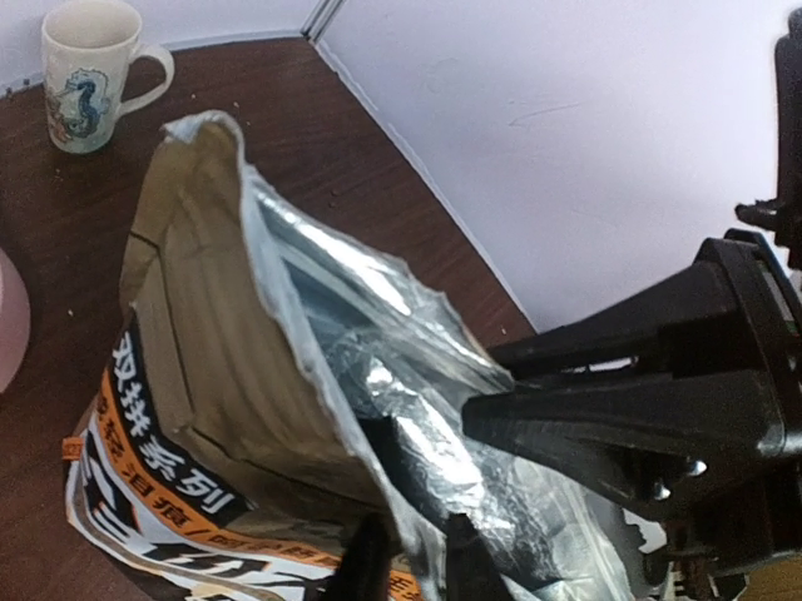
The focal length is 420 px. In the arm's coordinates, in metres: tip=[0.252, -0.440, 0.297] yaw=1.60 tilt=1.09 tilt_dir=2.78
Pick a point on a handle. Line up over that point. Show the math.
Handle: pixel (157, 53)
Going straight down, the gripper lands at: (213, 520)
Error right in the image ≈ -0.178 m
Error up in the image ≈ 0.338 m
Image right, in the arm's axes = (cos(yaw), sin(yaw)) = (cos(1.60), sin(1.60)) = (-0.029, 1.000)
Image up, in the arm's axes = (-sin(yaw), cos(yaw)) = (-1.000, -0.029)
Move = error right · image right + error up · image up = -0.178 · (-0.029, 1.000) + 0.338 · (-1.000, -0.029) = (-0.333, -0.188) m
New position = tip + move = (0.252, -0.440) + (-0.333, -0.188) = (-0.081, -0.628) m
Distance to move = √((-0.333)² + (-0.188)²) = 0.382 m
Lined up already (within 0.02 m)? 0.382 ≥ 0.02, so no
